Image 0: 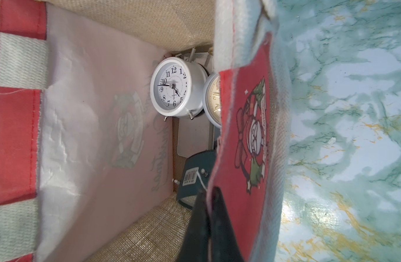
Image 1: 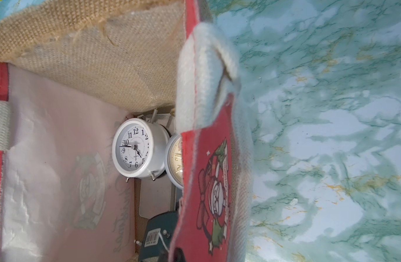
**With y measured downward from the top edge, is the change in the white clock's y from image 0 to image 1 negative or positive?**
positive

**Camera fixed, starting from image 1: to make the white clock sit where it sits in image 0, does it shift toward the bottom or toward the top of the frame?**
toward the top

